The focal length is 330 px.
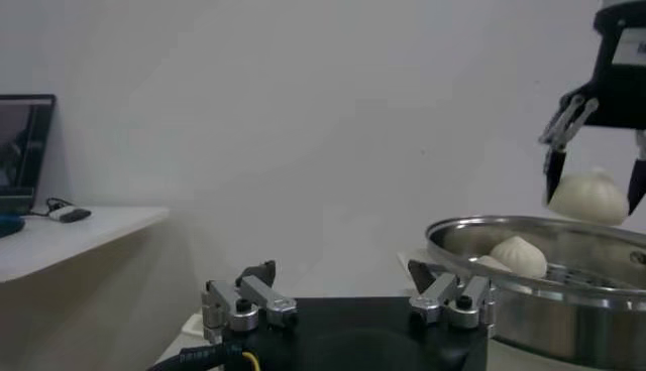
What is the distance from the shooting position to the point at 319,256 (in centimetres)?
73.1

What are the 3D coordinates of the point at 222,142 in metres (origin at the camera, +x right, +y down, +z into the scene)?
(-0.221, -0.098, 0.708)

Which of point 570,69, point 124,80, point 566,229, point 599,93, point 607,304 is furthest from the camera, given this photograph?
point 124,80

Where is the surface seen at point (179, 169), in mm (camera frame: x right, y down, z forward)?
(-321, -41, 722)

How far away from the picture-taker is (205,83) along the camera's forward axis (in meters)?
0.693

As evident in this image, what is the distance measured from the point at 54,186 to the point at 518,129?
3.329 feet

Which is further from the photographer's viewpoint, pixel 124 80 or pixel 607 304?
pixel 124 80

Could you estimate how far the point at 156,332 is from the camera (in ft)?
2.528

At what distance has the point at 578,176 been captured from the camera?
347 mm

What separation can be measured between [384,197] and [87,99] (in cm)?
67.6

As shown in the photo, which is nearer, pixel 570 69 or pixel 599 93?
pixel 599 93

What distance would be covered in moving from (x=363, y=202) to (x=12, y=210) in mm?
708

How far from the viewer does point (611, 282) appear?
451mm

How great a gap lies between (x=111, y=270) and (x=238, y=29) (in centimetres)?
60.8

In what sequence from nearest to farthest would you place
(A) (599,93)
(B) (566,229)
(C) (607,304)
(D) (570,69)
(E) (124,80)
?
(C) (607,304) < (A) (599,93) < (B) (566,229) < (D) (570,69) < (E) (124,80)

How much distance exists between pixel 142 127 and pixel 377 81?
0.509 metres

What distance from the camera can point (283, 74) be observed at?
68.1 cm

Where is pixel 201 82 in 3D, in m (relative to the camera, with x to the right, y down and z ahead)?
(-0.262, -0.223, 0.693)

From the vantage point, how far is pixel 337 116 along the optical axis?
686 mm

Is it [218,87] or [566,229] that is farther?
[218,87]

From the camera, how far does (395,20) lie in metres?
0.651

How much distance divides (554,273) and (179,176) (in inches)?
28.35

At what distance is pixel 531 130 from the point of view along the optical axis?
2.178ft
